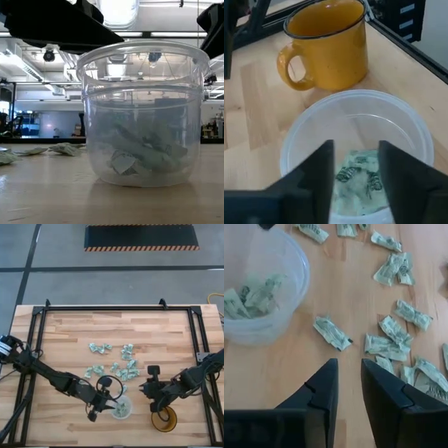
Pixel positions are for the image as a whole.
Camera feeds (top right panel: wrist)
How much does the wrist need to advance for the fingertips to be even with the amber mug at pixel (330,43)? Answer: 0.157 meters
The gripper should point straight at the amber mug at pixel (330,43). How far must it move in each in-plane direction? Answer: 0.020 meters to the left, 0.052 meters up
